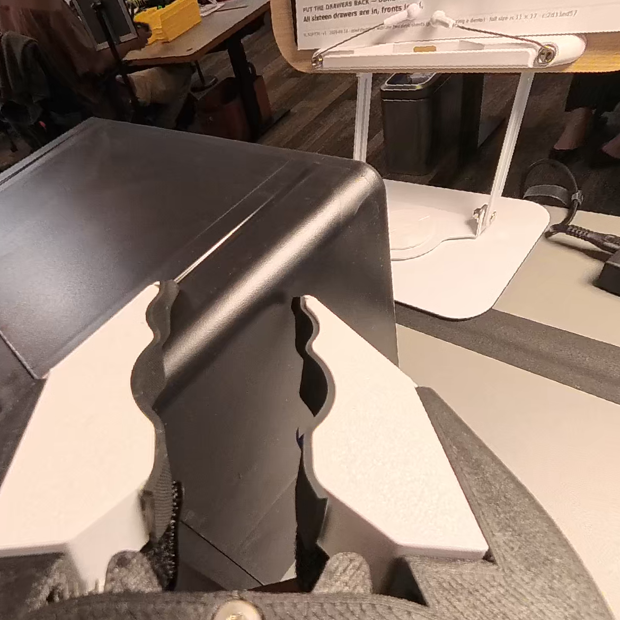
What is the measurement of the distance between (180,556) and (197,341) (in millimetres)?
101

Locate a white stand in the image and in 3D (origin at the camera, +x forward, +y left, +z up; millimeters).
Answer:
(446,57), at (355, -95, 187)

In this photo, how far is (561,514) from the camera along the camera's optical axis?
277 millimetres

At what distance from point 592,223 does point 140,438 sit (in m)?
0.473

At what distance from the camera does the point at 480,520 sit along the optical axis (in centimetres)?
7.1

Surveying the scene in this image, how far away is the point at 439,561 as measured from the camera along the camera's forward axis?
6.4cm

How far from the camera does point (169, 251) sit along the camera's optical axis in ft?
0.539

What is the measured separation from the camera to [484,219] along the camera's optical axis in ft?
1.435

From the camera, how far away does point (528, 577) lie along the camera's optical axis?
0.211 ft

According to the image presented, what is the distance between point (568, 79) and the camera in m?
2.366

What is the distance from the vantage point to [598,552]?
0.261 meters

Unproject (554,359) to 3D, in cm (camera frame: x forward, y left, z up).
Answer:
(35.0, -17.3, -3.9)

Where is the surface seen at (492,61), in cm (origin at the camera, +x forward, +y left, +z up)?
(34.0, -12.1, 17.3)
